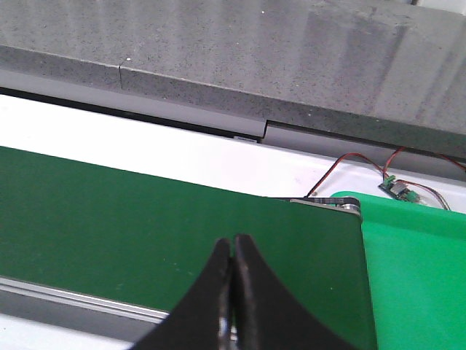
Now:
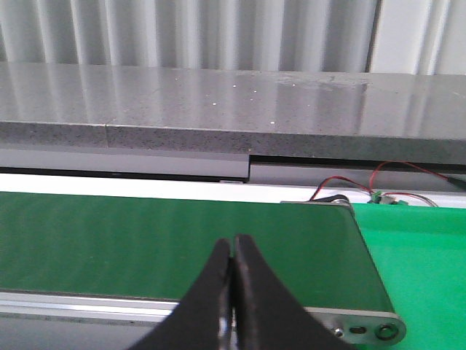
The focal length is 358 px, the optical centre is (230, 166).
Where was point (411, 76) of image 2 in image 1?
[460, 19]
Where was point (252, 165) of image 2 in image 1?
[269, 127]
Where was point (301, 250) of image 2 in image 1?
[303, 267]
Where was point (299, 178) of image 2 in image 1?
[314, 146]
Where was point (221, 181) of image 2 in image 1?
[235, 138]
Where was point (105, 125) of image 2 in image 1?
[118, 67]
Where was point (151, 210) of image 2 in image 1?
[162, 194]
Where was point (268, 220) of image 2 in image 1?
[276, 223]
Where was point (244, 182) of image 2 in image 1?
[258, 142]
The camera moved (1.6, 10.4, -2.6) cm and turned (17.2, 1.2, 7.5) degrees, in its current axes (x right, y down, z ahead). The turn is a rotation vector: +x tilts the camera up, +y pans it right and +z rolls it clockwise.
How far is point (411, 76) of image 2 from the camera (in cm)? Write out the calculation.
In image 1: (460, 19)
Lens distortion: small
With the camera's turn undone = (460, 19) rotated by (-17.2, -1.2, -7.5) degrees = (419, 110)
Disparity in y = 110 − 76 = 34 px
Pixels from centre = 110 − 166 = -56 px
Depth = (focal length × move down − pixels from centre × move ahead) / disparity = (358 × 10.4 − (-56) × (-2.6)) / 34 = (3723.2 − 145.6) / 34 = 3577.6 / 34 = 105.2 cm
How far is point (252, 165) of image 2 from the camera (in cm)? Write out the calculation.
In image 1: (269, 127)
Lens distortion: small
With the camera's turn undone = (269, 127) rotated by (-17.2, -1.2, -7.5) degrees = (263, 231)
Disparity in y = 231 − 165 = 66 px
Pixels from centre = 231 − 166 = 65 px
Depth = (focal length × move down − pixels from centre × move ahead) / disparity = (358 × 10.4 − 65 × (-2.6)) / 66 = (3723.2 − (-169)) / 66 = 3892.2 / 66 = 59.0 cm
